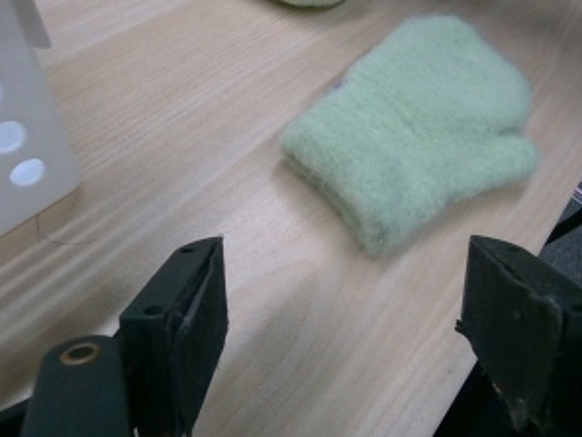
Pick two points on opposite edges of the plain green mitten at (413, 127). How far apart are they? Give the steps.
Real size ≈ 7.1 cm
Endpoints: (355, 62), (474, 196)
Size in the image = √((474 − 355)² + (196 − 62)²) = 179 px
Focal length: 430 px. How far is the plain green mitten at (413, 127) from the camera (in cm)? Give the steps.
Distance = focal length × real size / size in the image = 430 × 7.1 / 179 = 17.1 cm
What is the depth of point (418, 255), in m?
0.156
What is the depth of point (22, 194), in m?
0.120
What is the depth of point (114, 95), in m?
0.161
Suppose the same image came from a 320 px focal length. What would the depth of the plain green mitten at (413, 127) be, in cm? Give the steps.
Distance = focal length × real size / size in the image = 320 × 7.1 / 179 = 12.7 cm
